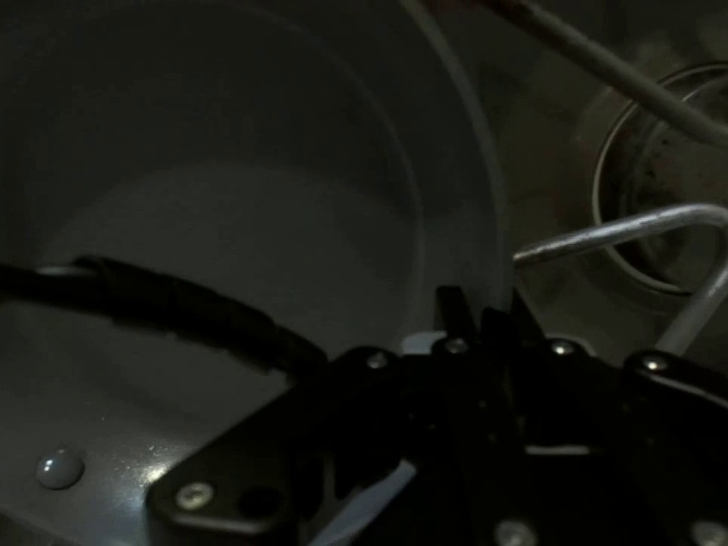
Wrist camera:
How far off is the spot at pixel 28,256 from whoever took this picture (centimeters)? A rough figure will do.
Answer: 19
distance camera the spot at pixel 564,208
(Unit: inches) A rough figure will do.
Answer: 9
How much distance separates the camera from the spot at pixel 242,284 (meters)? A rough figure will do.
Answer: 0.19
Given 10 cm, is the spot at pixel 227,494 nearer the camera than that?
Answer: Yep.
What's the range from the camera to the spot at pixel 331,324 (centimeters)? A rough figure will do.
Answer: 20
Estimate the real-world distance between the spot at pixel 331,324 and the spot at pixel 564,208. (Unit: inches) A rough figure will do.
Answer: 4
